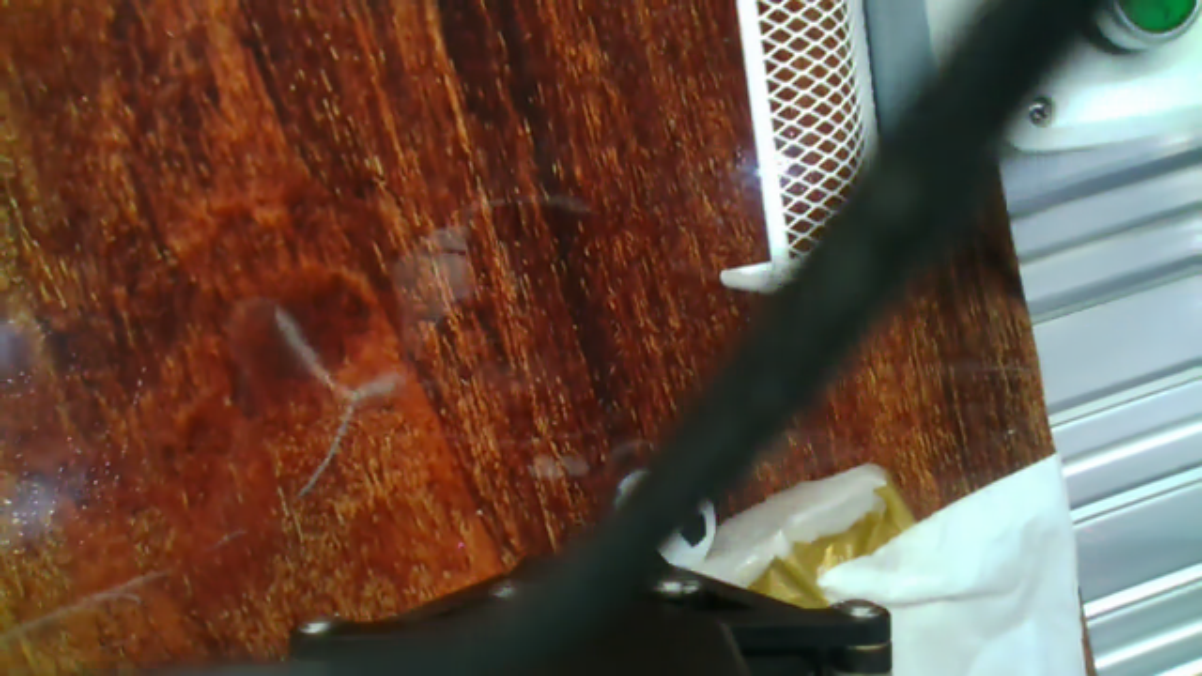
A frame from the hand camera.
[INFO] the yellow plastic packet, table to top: 4.5 cm
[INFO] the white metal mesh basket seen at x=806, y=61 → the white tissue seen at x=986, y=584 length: 19.0 cm
